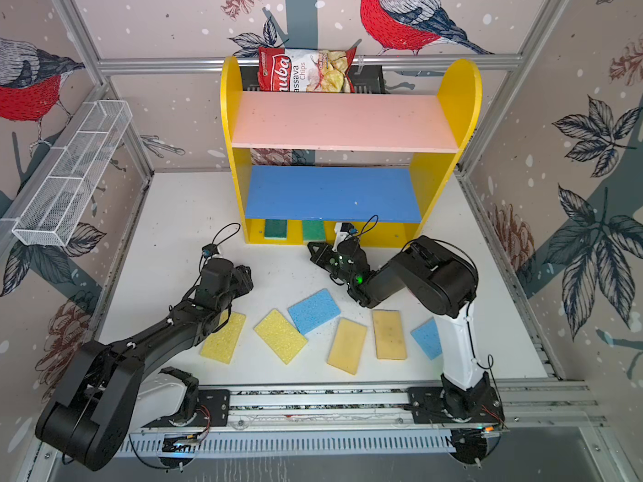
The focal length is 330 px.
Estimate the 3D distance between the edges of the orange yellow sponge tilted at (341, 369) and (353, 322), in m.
0.116
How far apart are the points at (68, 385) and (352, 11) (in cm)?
96.6
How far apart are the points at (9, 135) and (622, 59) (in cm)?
124.9
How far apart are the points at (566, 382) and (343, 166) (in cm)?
87.0
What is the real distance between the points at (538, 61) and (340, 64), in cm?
55.4
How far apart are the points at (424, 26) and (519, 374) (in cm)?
91.1
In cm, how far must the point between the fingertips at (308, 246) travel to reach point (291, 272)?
9.4
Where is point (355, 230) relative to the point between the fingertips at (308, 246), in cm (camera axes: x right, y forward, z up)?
12.7, -7.7, 5.3
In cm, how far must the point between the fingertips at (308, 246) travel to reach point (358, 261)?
23.7
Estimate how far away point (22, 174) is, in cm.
71.3
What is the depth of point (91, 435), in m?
0.403
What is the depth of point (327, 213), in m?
0.915
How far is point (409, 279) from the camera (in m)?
0.577
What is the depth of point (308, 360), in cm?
81.5
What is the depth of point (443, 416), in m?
0.730
